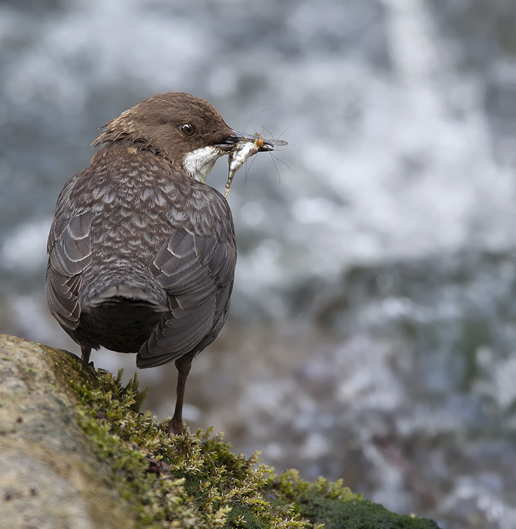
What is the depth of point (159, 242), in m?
4.480
